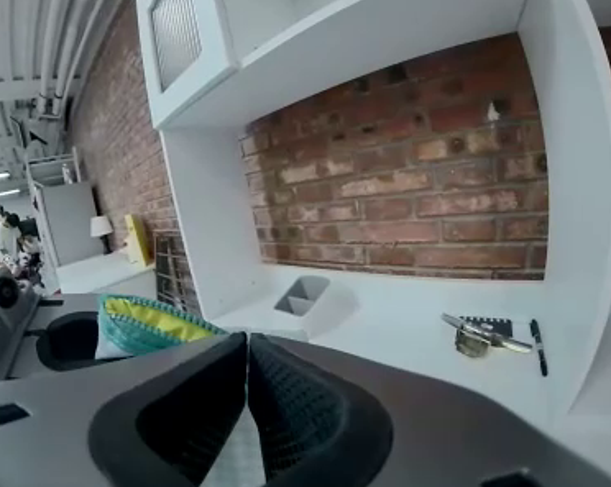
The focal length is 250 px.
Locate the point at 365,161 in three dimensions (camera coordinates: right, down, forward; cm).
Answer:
(14.6, -19.0, 57.4)

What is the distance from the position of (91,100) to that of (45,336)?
8.797ft

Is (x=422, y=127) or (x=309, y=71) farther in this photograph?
(x=422, y=127)

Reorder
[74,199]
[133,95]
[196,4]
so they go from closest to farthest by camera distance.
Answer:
[196,4] < [133,95] < [74,199]

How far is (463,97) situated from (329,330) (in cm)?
54.3

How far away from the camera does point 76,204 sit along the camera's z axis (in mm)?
1716

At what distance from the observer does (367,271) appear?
0.663 m

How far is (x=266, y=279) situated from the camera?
29.53 inches

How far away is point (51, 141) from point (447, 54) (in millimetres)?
4537

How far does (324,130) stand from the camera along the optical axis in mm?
596

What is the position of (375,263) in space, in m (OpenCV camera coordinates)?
(0.178, 0.051, 0.644)

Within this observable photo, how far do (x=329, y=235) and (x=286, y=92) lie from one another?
382 mm

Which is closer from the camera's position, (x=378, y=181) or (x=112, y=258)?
(x=378, y=181)

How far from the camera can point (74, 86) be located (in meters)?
1.684

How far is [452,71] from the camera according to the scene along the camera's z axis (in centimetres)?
41.1

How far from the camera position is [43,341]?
8.2 cm

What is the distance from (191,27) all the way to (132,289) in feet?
4.212

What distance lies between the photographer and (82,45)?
103.7 cm

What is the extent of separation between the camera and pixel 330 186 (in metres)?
0.641

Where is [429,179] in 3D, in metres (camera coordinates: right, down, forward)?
(0.269, -0.131, 0.515)

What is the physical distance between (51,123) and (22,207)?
55.32 inches

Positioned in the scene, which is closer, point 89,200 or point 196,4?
point 196,4

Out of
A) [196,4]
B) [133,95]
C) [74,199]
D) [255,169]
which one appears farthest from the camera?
[74,199]
